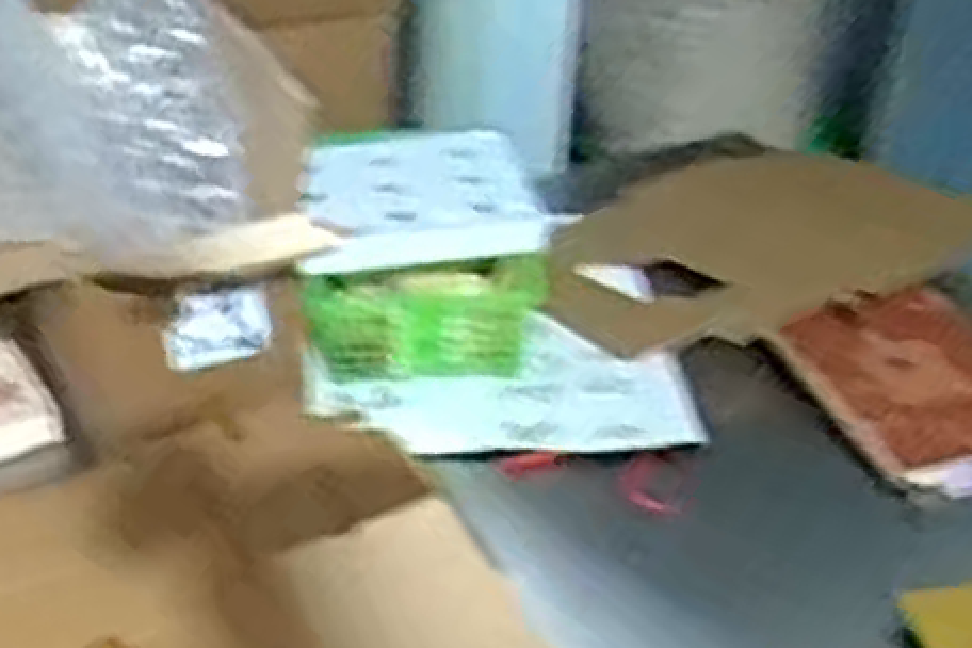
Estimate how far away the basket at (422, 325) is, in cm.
130.0
